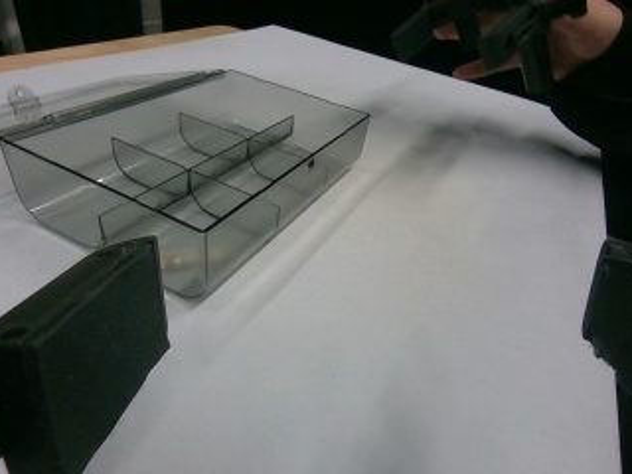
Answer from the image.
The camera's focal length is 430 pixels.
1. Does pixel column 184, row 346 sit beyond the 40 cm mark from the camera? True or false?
False
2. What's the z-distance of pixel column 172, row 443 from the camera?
About 15.0 cm from the camera.
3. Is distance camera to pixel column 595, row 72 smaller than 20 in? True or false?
True
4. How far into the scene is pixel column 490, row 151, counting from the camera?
Pixel column 490, row 151 sits about 40.7 cm away.
